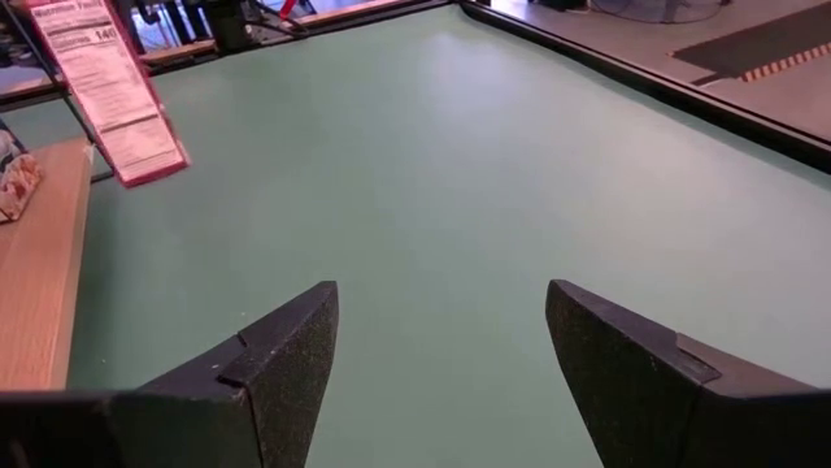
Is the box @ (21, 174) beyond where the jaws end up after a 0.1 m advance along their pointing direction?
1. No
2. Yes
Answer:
2
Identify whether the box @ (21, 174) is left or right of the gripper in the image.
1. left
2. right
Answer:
1
